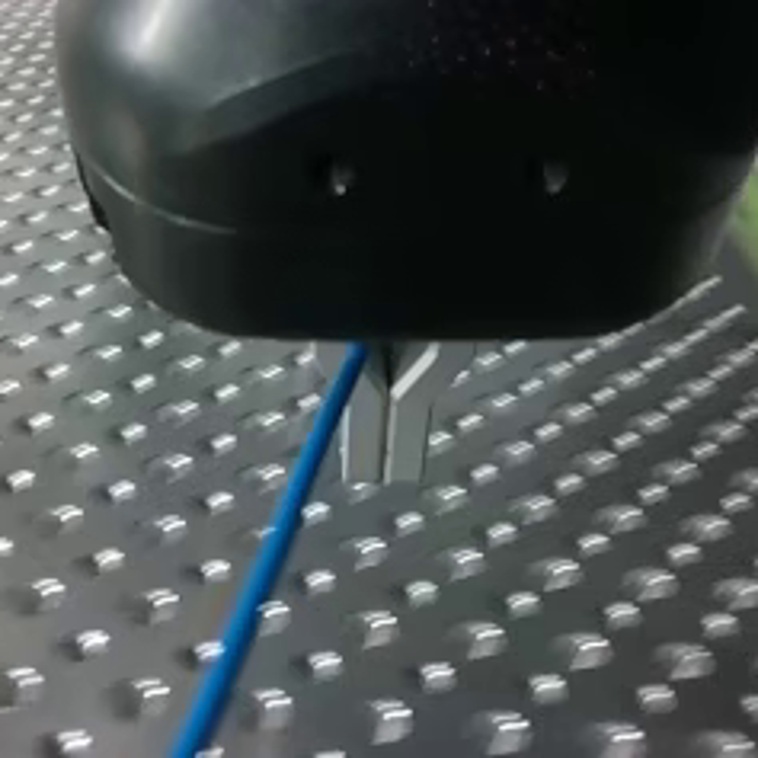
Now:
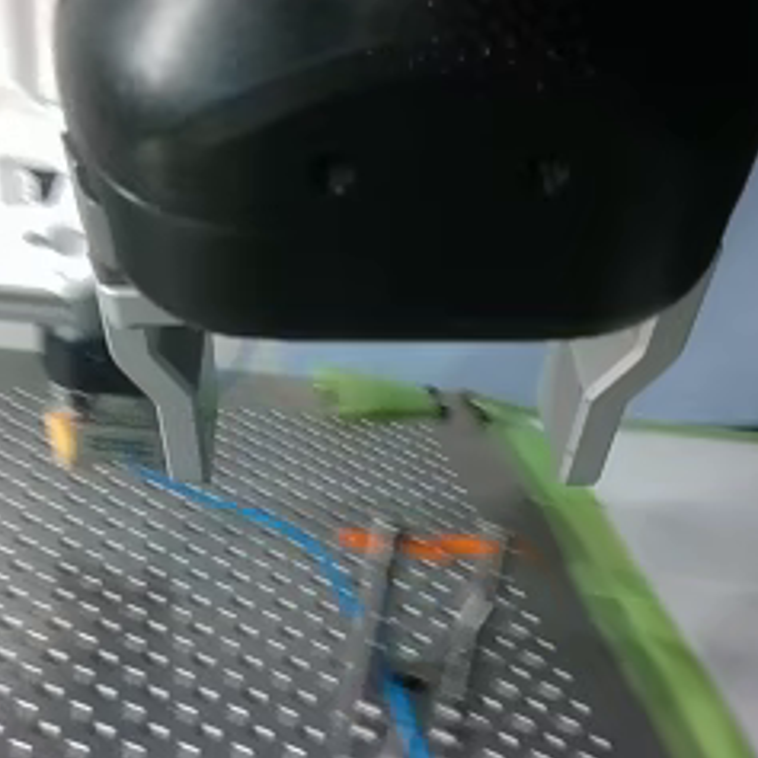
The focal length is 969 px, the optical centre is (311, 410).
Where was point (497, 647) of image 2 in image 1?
hidden
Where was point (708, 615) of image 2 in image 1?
out of view
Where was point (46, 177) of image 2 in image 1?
out of view
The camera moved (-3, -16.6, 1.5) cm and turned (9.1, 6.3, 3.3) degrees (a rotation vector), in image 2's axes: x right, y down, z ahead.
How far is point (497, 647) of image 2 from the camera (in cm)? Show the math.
Same point in image 1: hidden, so can't triangulate
Depth by eye ≈ 44.7 cm
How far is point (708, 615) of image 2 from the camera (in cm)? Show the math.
Same point in image 1: out of view, so can't triangulate
Depth by eye ≈ 50.7 cm
